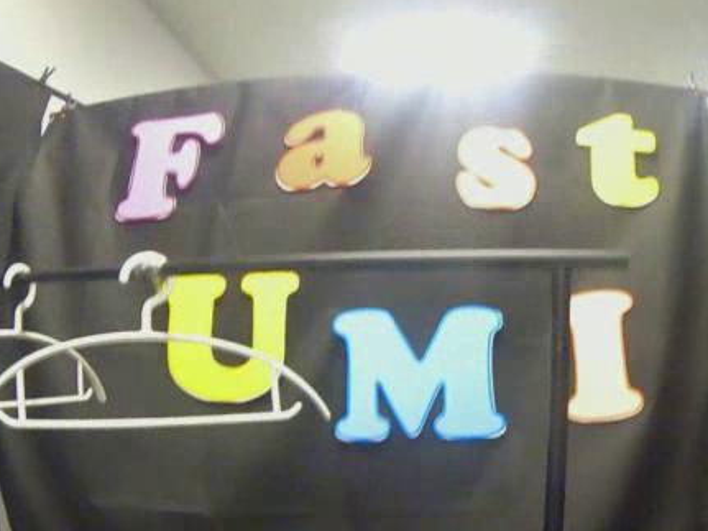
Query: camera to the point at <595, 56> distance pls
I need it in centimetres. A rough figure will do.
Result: Around 284 cm.
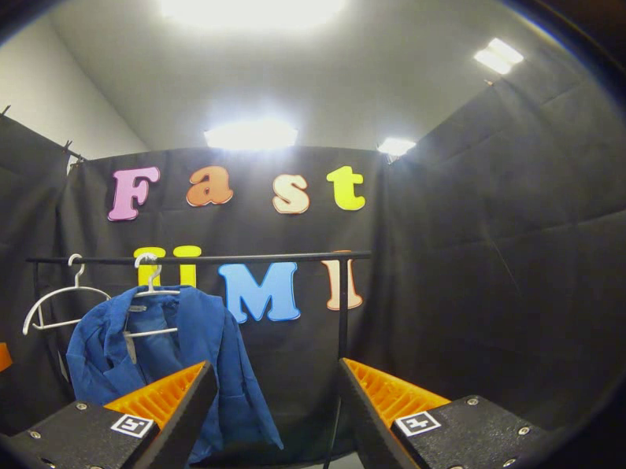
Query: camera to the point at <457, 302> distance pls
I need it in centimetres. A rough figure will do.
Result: Around 79 cm.
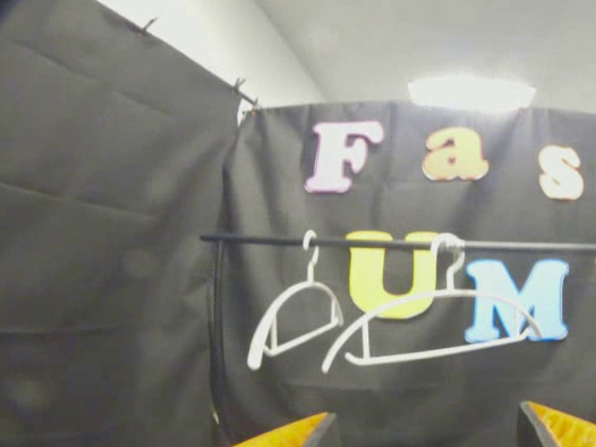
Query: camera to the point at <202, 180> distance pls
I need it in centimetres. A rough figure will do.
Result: Around 136 cm.
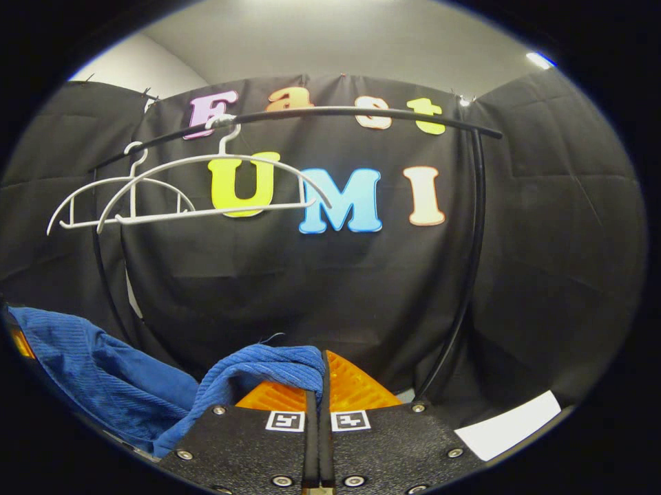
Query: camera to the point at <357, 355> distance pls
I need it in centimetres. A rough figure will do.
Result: Around 87 cm.
